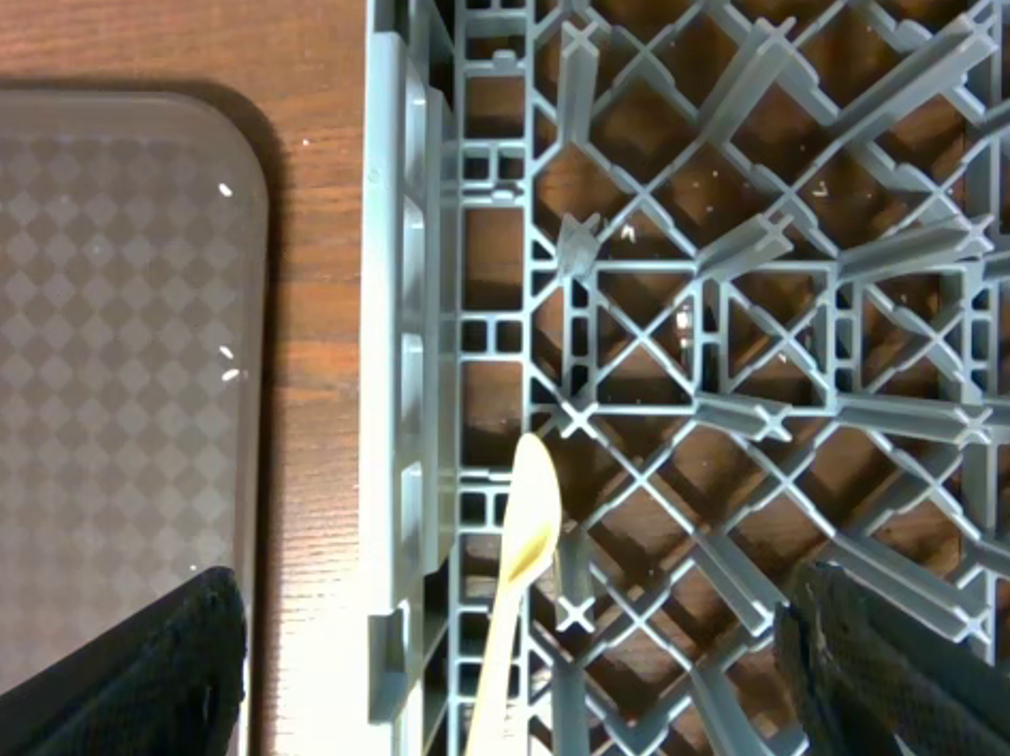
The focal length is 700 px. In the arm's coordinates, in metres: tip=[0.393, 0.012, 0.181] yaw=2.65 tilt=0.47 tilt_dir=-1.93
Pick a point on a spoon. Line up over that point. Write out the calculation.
Spoon: pixel (534, 490)
Spot straight below the gripper: (531, 484)
Offset right in the picture ≈ 0.001 m
Offset up in the picture ≈ -0.002 m
Picture right, in the arm's axes = (cos(yaw), sin(yaw)) = (cos(2.65), sin(2.65)) = (-0.882, 0.472)
Picture up, in the arm's axes = (-sin(yaw), cos(yaw)) = (-0.472, -0.882)
Move = offset right * picture right + offset up * picture up = 0.001 * (-0.882, 0.472) + (-0.002) * (-0.472, -0.882) = (0.000, 0.002) m
Target = tip + move = (0.393, 0.012) + (0.000, 0.002) = (0.393, 0.014) m
Distance to move = sqrt(0.000^2 + 0.002^2) = 0.002 m
Lined up already (within 0.02 m)? 0.002 < 0.02, so yes
